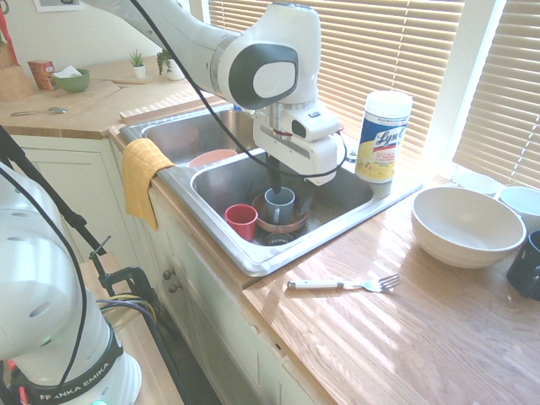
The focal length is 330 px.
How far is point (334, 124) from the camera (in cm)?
51.1
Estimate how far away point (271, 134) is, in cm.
61.0
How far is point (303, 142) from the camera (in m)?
0.522
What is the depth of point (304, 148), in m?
0.545
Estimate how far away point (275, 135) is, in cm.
60.1
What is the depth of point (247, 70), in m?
0.414
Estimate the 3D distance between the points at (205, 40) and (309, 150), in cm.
22.1
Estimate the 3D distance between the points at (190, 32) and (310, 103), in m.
0.201
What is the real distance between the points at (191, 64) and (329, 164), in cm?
25.4
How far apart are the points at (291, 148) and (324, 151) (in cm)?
7.5
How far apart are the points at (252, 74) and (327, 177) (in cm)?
20.6
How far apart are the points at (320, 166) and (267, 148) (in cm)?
14.9
